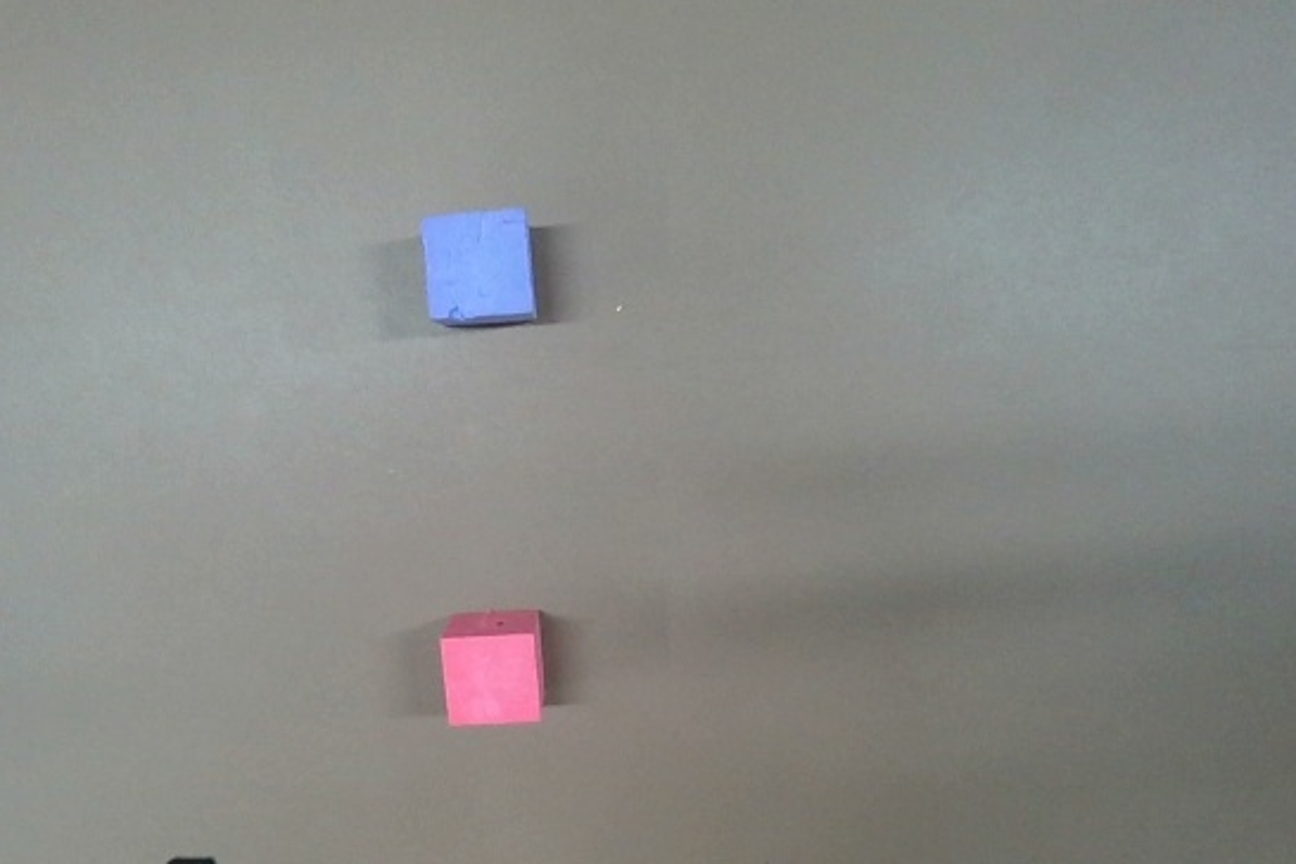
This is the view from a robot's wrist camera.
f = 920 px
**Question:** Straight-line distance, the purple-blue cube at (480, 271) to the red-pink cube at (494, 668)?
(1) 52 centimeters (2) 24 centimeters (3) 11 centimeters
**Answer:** (2)

